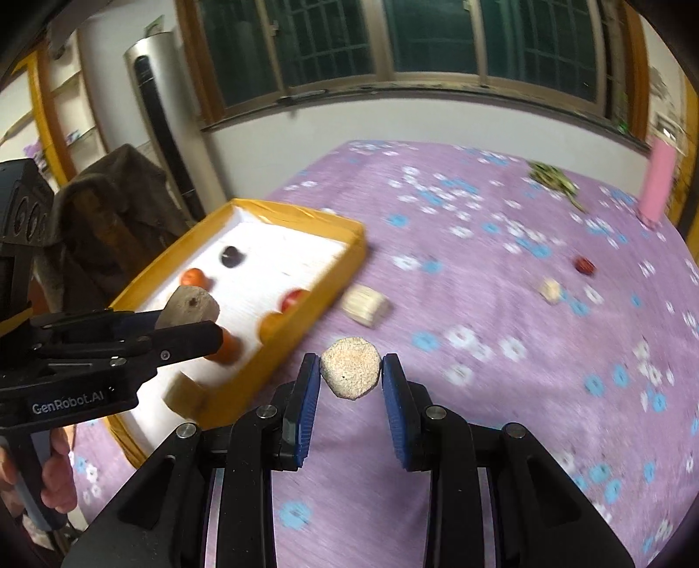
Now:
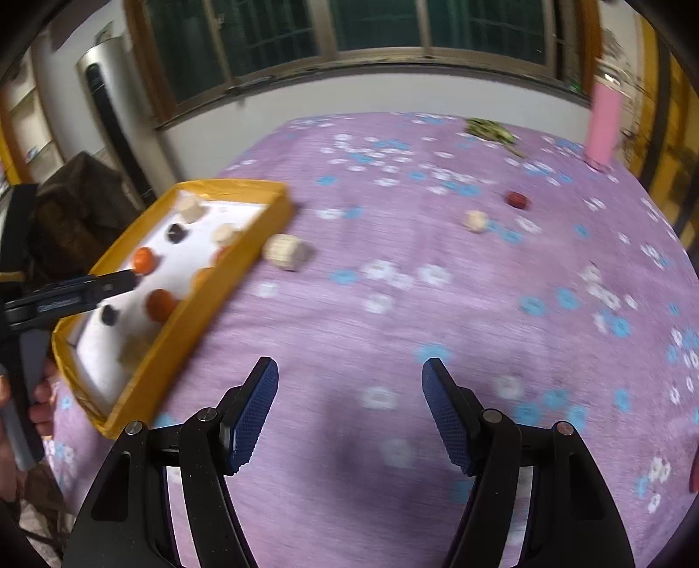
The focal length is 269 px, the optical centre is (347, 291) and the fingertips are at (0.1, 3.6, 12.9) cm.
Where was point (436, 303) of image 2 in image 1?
[513, 379]
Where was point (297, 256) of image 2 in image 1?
[379, 313]
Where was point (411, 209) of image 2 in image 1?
[489, 269]
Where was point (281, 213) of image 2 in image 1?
[358, 257]
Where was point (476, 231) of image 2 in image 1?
[551, 302]
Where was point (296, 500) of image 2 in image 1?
[364, 562]
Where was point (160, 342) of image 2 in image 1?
[221, 391]
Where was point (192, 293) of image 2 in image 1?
[261, 344]
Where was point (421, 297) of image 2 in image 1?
[500, 372]
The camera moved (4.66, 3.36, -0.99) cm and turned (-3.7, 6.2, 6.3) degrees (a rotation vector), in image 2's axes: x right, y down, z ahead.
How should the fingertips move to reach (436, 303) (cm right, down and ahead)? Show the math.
Match in image 1: (513, 379)
Lens distortion: too large to triangulate
Estimated depth ~ 19.6 cm
Right of the camera ~ 6.7 cm
Down from the camera ~ 0.9 cm
From the fingertips = (right, down, depth) - fingertips = (6.7, 0.9, 19.6) - (0.1, 3.6, 12.9) = (6.6, -2.7, 6.7) cm
If I closed now, would that point be between the fingertips? no
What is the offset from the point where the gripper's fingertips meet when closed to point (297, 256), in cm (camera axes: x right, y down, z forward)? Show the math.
Match in image 1: (379, 313)
Lens distortion: small
Corrected for the turn = (379, 313) rotated by (3.7, -6.2, -6.3) degrees = (351, 293)
Shift in x = 351 - 297 = 54 px
Pixels from centre = 351 - 347 = 4 px
Depth = (focal length * move right - pixels from centre * move ahead) / shift = (269 * 4.66 - 4 * (-0.99)) / 54 = (1253.54 - (-3.96)) / 54 = 1257.5 / 54 = 23.3 cm
Right of the camera = (x - centre x) * depth / focal length = (297 - 347) * 23.3 / 269 = -4.3 cm
Down from the camera = (y - centre y) * depth / focal length = (256 - 291) * 23.3 / 269 = -3.0 cm
From the fingertips = (right, down, depth) - fingertips = (-4.3, -3.0, 23.3) - (0.1, 3.6, 12.9) = (-4.4, -6.6, 10.4) cm
If I closed now, would that point be between the fingertips? no
